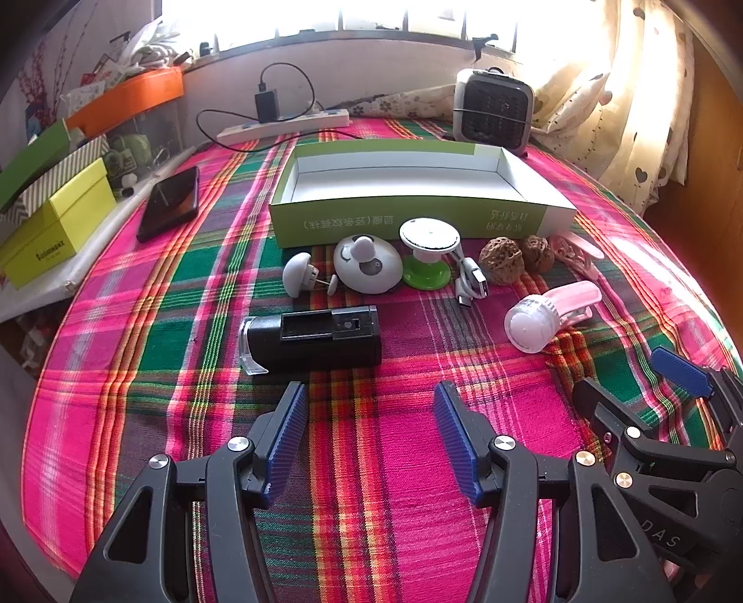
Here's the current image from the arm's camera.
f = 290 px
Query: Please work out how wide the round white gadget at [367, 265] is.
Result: 0.039 metres
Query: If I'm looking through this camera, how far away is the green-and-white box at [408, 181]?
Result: 0.265 metres
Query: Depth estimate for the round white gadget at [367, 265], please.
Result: 0.155 metres
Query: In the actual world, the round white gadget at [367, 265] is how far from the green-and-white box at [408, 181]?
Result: 0.159 metres
